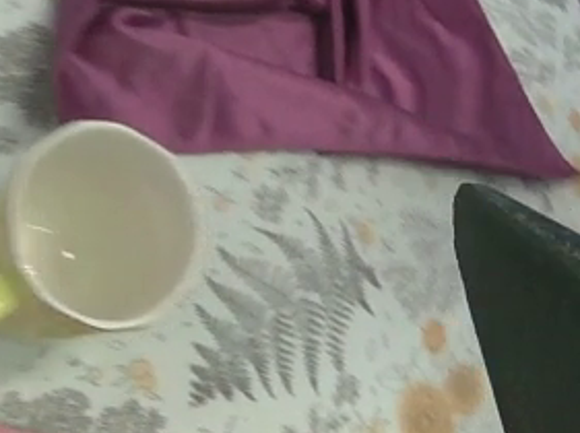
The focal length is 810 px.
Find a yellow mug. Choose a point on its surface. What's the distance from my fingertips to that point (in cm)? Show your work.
Where the fingertips would meet: pixel (215, 200), depth ≈ 14.9 cm
Yellow mug: pixel (93, 227), depth ≈ 39.3 cm
Forward = object depth - fingertip depth = 39.3 - 14.9 = 24.4 cm
Right of the fingertips ≈ -6.1 cm
Down from the fingertips ≈ 4.3 cm
Distance = √(forward² + right² + down²) = √(24.4² + (-6.1)² + 4.3²) = 25.5 cm
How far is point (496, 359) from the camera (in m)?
0.127
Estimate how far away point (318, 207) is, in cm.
51.9
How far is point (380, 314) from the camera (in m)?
0.512
